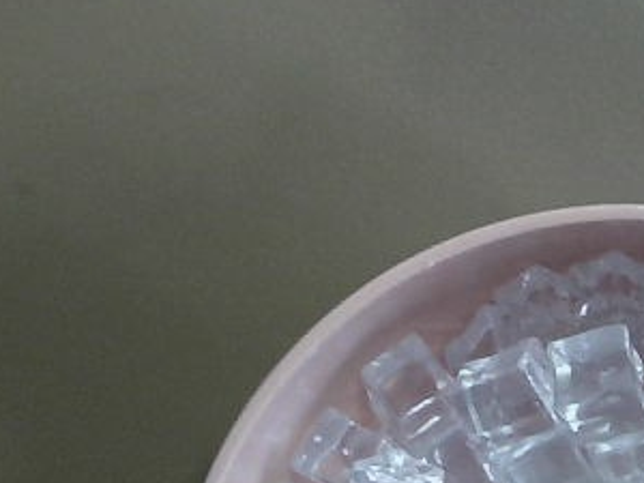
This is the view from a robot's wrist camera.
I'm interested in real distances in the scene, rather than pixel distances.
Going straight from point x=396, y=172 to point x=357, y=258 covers 3.0 centimetres.
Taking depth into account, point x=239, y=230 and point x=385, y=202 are 4.7 centimetres apart.
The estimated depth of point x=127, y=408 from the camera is 32.2 centimetres.
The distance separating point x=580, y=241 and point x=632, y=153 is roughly 8.4 centimetres.
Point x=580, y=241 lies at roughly 23.9 centimetres from the camera.
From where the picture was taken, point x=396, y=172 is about 31.5 centimetres away.
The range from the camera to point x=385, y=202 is 31.5 centimetres.
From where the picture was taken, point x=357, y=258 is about 31.6 centimetres away.
